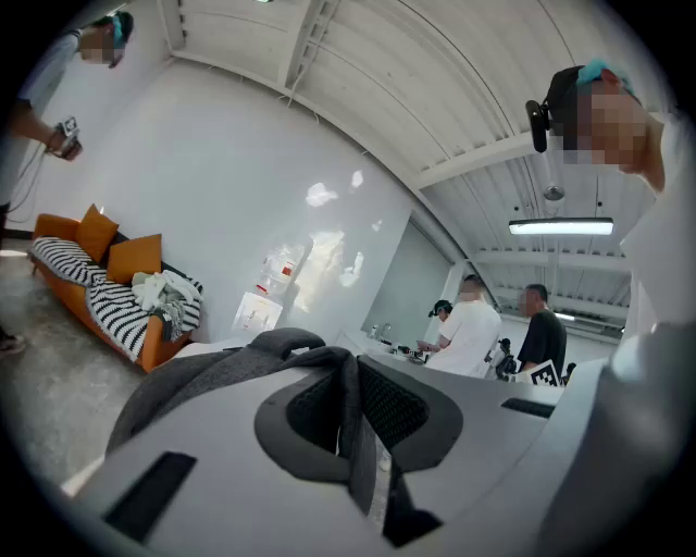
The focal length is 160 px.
- Checking: how far is the point at (495, 206) from my camera right now in feet? No need to be exact. Return JSON.
- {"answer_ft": 5}
- whats closer to the camera the point at (203, 261) or the point at (497, 268)
Return JSON.
- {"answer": "point at (203, 261)"}
- Range to the point at (435, 153) in feet? No need to be exact. Return JSON.
- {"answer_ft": 5}
- How far does the point at (439, 268) lie from the point of view of this shot in feet? No need to be exact. Return JSON.
- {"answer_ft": 9}
- Please report the distance between the lens and the point at (348, 217). I need it in feet. No need to be exact. Return JSON.
- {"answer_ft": 6}
- Is the point at (350, 166) in excess of 9 ft from the lens? Return JSON.
- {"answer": false}
